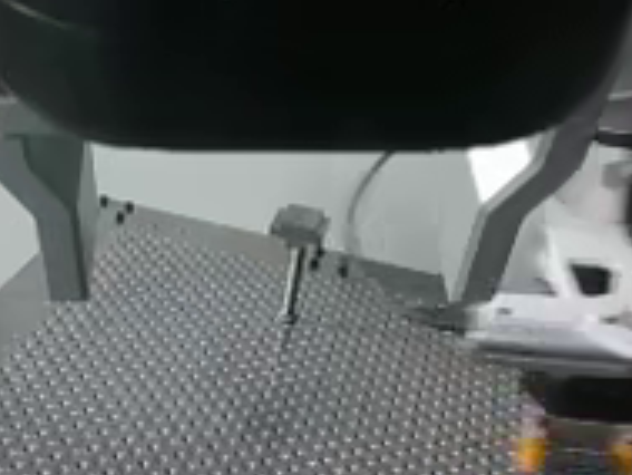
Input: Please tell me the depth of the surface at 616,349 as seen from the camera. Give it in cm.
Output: ~49.7 cm
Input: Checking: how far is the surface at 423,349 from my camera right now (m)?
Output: ~0.924 m
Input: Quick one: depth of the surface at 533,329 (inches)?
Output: ~19.4 in
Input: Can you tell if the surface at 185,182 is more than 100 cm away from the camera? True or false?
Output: true
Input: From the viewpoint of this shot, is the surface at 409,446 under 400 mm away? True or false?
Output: false
